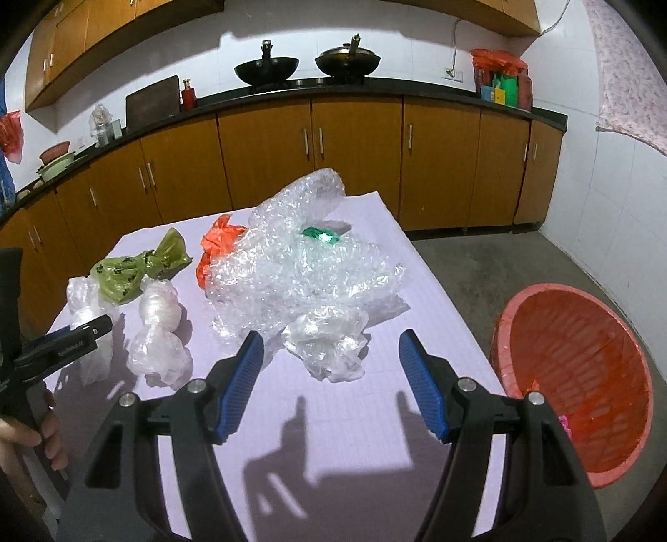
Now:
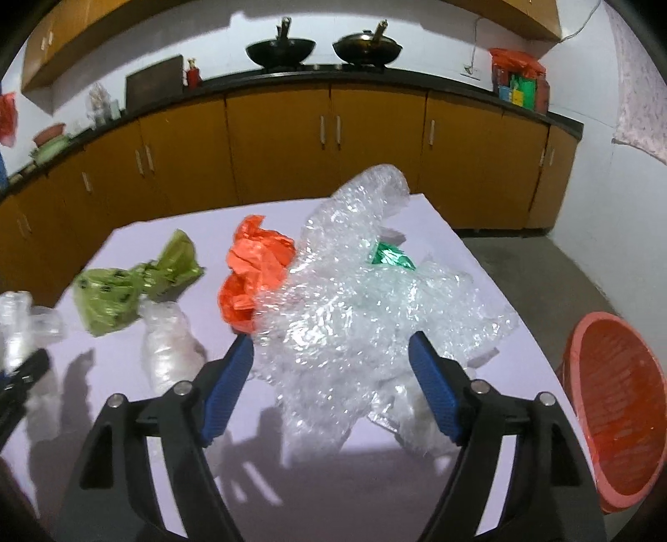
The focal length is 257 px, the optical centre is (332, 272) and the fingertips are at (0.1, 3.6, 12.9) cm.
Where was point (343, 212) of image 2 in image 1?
[276, 204]
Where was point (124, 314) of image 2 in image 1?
[130, 290]
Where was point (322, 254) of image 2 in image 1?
[258, 233]
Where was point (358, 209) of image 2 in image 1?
[288, 201]
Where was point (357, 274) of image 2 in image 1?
[281, 246]
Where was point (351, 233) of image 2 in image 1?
[279, 218]
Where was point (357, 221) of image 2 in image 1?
[285, 209]
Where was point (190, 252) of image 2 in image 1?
[181, 245]
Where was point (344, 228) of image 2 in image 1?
[275, 215]
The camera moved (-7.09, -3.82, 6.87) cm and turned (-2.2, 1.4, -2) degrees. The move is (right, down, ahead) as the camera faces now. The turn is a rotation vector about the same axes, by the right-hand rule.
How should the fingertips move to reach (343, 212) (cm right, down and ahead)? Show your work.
Match in image 1: (276, 204)
Lens distortion: small
Without the rotation = (276, 204) rotated by (2.2, -1.4, 2) degrees = (271, 191)
Shift in x = 271 − 343 = -72 px
Pixels from centre = 271 − 332 = -61 px
Depth = (focal length × move right − pixels from centre × move ahead) / shift = (257 × (-7.09) − (-61) × 6.87) / (-72) = (-1822.13 − (-419.07)) / (-72) = -1403.06 / (-72) = 19.5 cm
Right of the camera = (x − centre x) × depth / focal length = (343 − 332) × 19.5 / 257 = 0.8 cm
Down from the camera = (y − centre y) × depth / focal length = (212 − 272) × 19.5 / 257 = -4.6 cm
From the fingertips = (right, down, depth) − fingertips = (0.8, -4.6, 19.5) − (0.1, 3.6, 12.9) = (0.7, -8.2, 6.6) cm
Between the fingers? no
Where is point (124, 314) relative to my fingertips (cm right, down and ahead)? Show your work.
Match in image 1: (130, 290)
Lens distortion: too large to triangulate
Estimated depth ≈ 19.5 cm
Right of the camera ≈ -21.1 cm
Down from the camera ≈ 4.3 cm
From the fingertips = (right, down, depth) − fingertips = (-21.1, 4.3, 19.5) − (0.1, 3.6, 12.9) = (-21.2, 0.7, 6.6) cm
Between the fingers? no
